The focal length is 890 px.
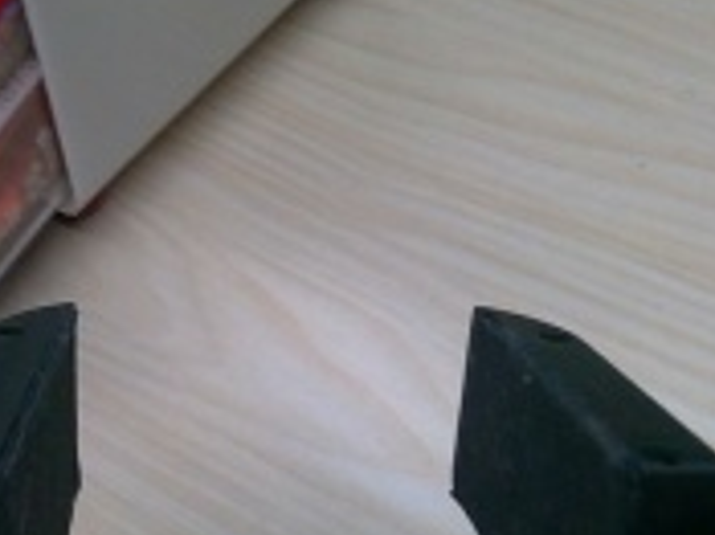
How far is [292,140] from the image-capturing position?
0.856ft

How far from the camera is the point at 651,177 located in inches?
10.41

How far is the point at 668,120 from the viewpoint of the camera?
27.8 centimetres

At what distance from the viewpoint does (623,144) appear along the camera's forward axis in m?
0.271

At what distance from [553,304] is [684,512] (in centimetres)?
16.1

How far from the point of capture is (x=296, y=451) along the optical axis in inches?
8.00

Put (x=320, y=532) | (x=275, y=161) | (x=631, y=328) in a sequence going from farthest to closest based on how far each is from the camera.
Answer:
(x=275, y=161), (x=631, y=328), (x=320, y=532)

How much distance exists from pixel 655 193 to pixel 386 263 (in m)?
0.078

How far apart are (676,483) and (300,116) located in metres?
0.206

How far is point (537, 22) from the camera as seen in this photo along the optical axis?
0.988 ft

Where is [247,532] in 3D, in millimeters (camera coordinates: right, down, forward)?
(-24, 58, 190)

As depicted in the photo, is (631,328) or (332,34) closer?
(631,328)

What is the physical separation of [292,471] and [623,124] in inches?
5.74

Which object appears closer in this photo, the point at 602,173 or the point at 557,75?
the point at 602,173

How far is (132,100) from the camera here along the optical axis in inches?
8.44

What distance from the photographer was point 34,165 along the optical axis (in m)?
0.194

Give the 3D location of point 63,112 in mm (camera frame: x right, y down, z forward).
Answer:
(-65, -35, 190)

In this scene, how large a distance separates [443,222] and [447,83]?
5.5 centimetres

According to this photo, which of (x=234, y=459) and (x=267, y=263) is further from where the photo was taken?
(x=267, y=263)

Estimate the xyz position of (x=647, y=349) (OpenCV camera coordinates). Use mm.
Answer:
(68, 20, 230)

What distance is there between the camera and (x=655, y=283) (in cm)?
24.3

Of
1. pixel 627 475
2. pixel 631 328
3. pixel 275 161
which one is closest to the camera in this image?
pixel 627 475
